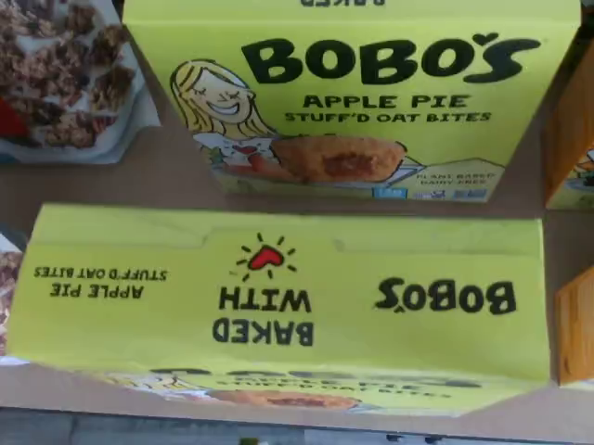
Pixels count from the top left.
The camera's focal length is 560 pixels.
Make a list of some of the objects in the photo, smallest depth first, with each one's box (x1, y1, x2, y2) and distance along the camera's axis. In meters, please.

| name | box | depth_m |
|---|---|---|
| green snack box | [7, 205, 550, 416] | 0.155 |
| green snack box | [124, 0, 580, 202] | 0.222 |
| granola snack package | [0, 224, 26, 366] | 0.241 |
| orange box | [544, 44, 594, 209] | 0.279 |
| granola snack package | [0, 0, 160, 164] | 0.290 |

